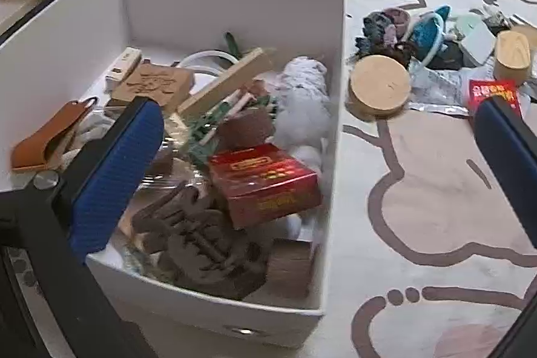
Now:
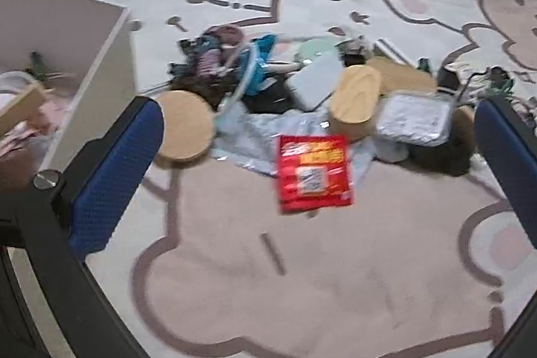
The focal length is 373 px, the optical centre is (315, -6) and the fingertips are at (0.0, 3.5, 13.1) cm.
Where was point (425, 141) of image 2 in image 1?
out of view
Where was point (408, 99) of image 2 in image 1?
out of view
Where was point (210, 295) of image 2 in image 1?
[437, 213]
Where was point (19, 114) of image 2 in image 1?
[234, 83]
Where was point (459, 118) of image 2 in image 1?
out of view
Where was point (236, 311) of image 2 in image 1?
[461, 222]
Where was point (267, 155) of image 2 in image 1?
[457, 101]
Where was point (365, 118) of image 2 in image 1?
[526, 65]
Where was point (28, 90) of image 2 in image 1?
[248, 59]
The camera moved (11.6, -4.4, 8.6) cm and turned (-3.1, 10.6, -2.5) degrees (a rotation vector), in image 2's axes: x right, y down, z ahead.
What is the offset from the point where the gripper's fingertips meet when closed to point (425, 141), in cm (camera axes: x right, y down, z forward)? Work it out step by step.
Match in image 1: out of view, so can't triangulate
Estimated depth: about 30.3 cm
Right of the camera: about 9.7 cm
Down from the camera: about 13.0 cm
From the fingertips = (right, down, depth) - fingertips = (9.7, 13.0, 30.3) - (0.0, 3.5, 13.1) = (9.7, 9.5, 17.2) cm
Would the fingertips close on that exact spot? no
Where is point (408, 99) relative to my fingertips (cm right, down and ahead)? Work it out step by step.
Match in image 1: out of view, so can't triangulate
Estimated depth: about 35.9 cm
Right of the camera: about 9.4 cm
Down from the camera: about 10.5 cm
From the fingertips = (right, down, depth) - fingertips = (9.4, 10.5, 35.9) - (0.0, 3.5, 13.1) = (9.4, 7.0, 22.8) cm
Would the fingertips close on that exact spot? no
